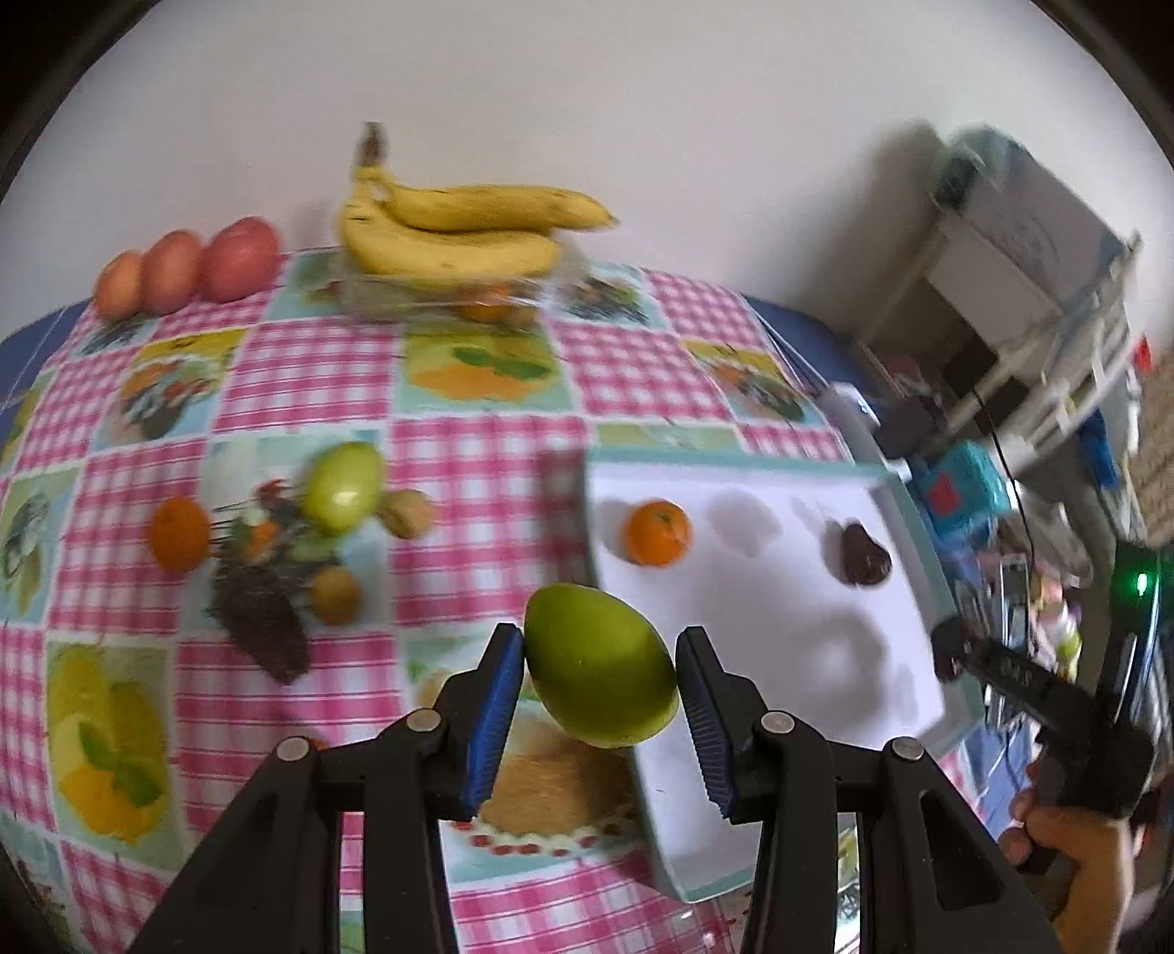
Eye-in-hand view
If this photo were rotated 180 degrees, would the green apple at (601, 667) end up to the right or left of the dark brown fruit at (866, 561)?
right
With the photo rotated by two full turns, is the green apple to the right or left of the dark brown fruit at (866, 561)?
left
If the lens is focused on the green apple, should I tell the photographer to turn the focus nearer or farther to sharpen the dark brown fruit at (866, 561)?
farther
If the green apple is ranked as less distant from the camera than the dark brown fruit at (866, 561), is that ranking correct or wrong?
correct
